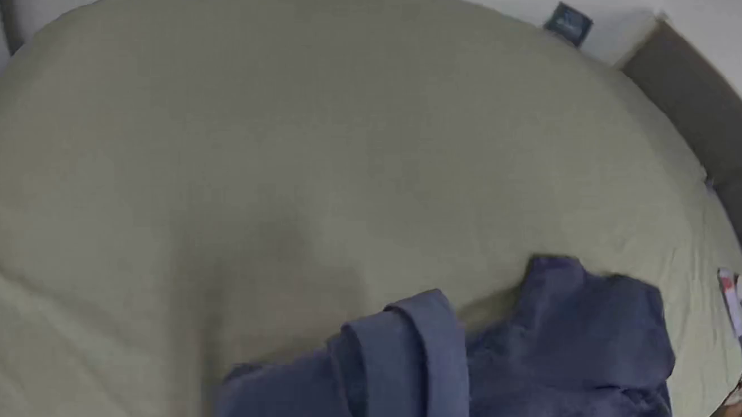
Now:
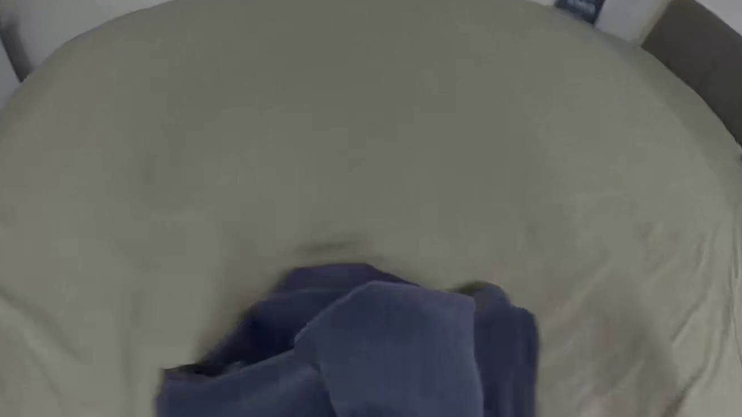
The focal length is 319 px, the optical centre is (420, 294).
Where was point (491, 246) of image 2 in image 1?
[503, 262]
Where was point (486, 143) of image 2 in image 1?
[495, 171]
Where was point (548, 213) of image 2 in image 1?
[543, 235]
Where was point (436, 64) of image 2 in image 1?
[448, 90]
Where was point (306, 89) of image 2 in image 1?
[337, 104]
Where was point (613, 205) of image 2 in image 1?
[592, 227]
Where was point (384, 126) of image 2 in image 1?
[413, 150]
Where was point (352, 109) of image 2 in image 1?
[382, 130]
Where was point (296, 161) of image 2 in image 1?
[341, 177]
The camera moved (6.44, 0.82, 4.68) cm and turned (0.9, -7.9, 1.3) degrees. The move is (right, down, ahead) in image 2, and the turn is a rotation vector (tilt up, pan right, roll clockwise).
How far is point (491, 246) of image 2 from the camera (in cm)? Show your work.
Same point in image 1: (503, 262)
Lens distortion: small
Corrected for the turn = (503, 262) rotated by (-0.9, 7.9, -1.3) degrees = (551, 263)
Parallax in x = 551 - 491 = 60 px
Pixels from centre = 551 - 420 = 131 px
Depth = (focal length * move right - pixels from centre * move ahead) / parallax = (319 * 6.44 - 131 * 4.68) / 60 = (2054.36 - 613.08) / 60 = 1441.28 / 60 = 24.0 cm
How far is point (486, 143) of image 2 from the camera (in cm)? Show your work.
Same point in image 1: (495, 171)
Lens distortion: too large to triangulate
Depth ≈ 28.2 cm
